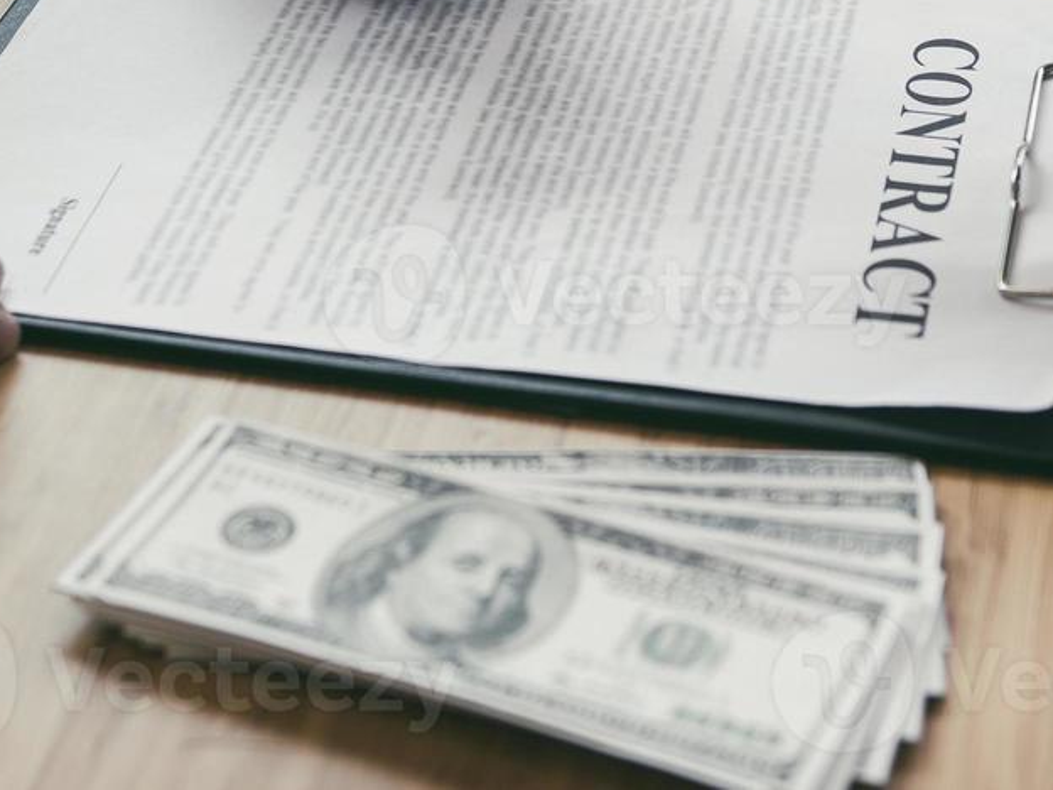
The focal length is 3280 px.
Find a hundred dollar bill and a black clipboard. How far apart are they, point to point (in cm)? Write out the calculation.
Hundred dollar bill: at (792, 542), depth: about 74.3 cm
Black clipboard: at (716, 411), depth: about 77.6 cm
Gap across the image: about 3.0 cm
Depth gap = 77.6 - 74.3 = 3.3 cm
Distance = sqrt(gap across the image^2 + depth gap^2) = sqrt(3.0^2 + 3.3^2) = 4.5 cm
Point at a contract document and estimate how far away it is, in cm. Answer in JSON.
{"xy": [539, 166], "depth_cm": 86.2}
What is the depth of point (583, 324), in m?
0.805
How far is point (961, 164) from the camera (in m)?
0.852
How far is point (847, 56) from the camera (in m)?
0.900
